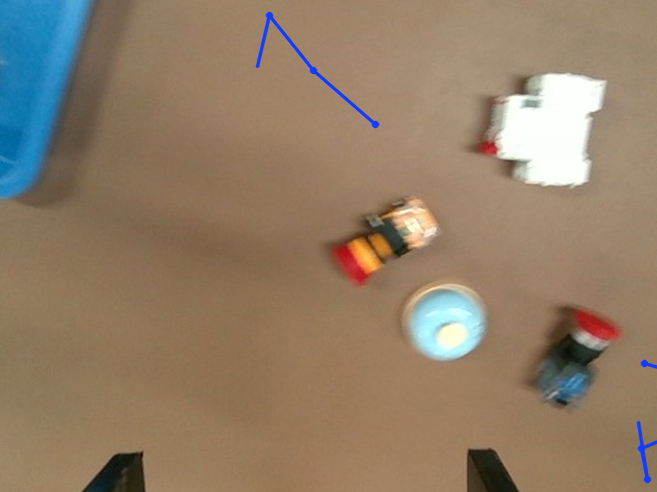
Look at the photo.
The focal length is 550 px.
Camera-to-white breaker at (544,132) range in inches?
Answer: 15.3 inches
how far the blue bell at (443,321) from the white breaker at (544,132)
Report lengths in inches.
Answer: 6.2 inches
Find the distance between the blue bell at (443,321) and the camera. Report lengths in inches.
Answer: 16.7 inches
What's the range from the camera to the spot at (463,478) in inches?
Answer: 19.6 inches
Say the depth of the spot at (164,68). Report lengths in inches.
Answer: 16.5 inches
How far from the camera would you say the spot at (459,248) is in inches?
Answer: 17.6 inches
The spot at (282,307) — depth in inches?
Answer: 18.2 inches
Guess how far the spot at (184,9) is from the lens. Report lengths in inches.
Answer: 16.1 inches
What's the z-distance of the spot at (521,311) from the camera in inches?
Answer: 18.0 inches
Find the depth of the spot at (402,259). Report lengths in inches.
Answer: 17.7 inches
